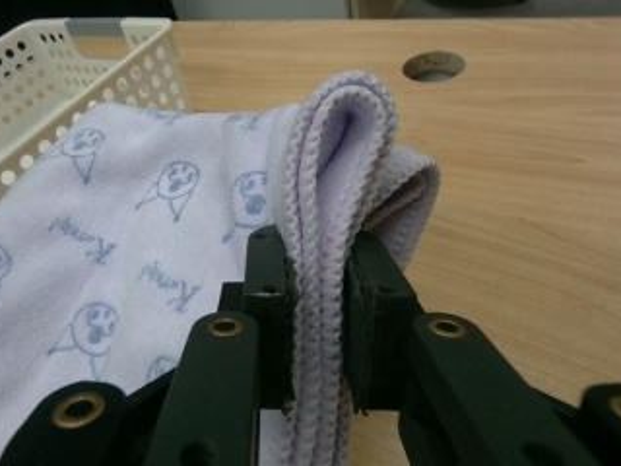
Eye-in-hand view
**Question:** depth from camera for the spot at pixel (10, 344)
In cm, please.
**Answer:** 12 cm.

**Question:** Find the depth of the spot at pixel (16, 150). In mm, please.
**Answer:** 233 mm.

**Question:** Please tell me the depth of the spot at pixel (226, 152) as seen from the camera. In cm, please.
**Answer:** 14 cm.

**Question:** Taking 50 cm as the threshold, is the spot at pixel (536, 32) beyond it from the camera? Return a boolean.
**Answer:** False

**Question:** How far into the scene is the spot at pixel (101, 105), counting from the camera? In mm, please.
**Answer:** 170 mm.

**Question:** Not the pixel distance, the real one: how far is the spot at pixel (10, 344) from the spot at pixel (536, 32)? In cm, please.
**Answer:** 42 cm.

